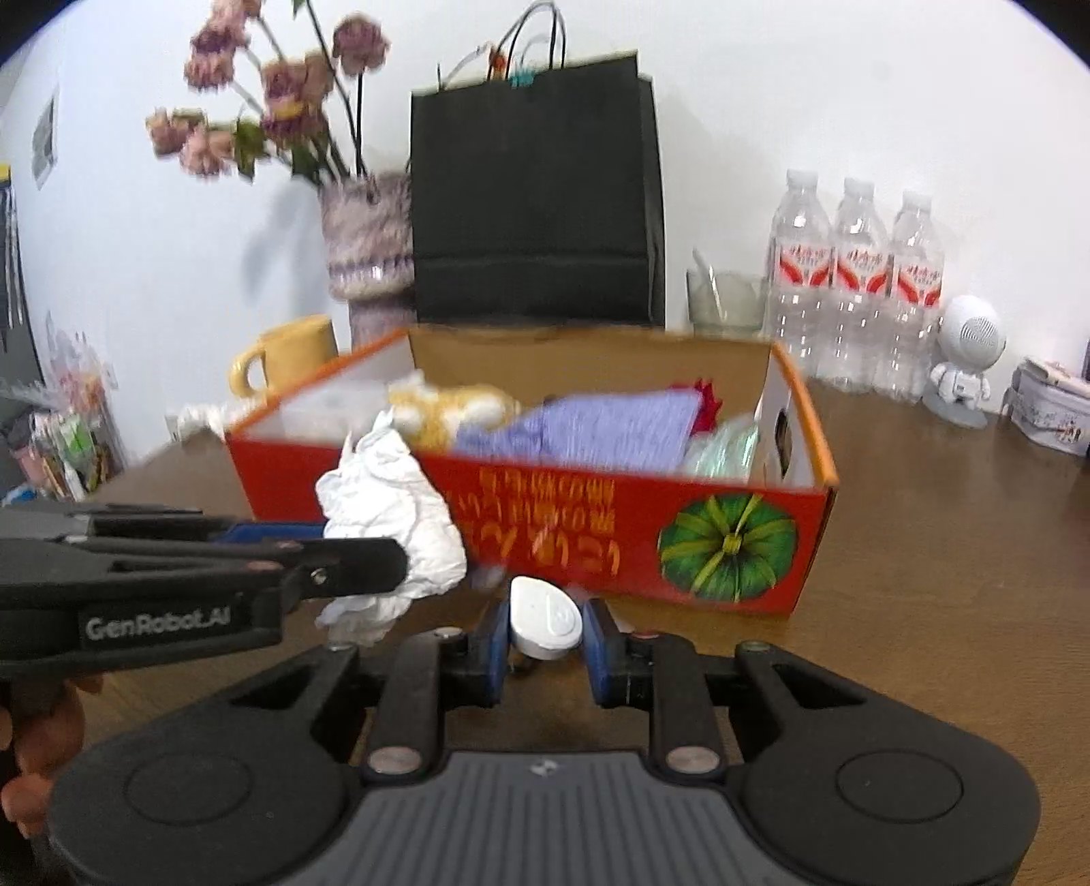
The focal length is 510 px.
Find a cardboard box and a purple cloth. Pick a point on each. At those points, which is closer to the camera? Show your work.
Cardboard box: at (736, 546), depth ≈ 20.0 cm
Purple cloth: at (611, 432), depth ≈ 24.6 cm
Comparison: 20.0 < 24.6
Answer: cardboard box
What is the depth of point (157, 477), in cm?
39.4
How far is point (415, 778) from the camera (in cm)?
5.3
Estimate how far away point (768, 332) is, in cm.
47.3
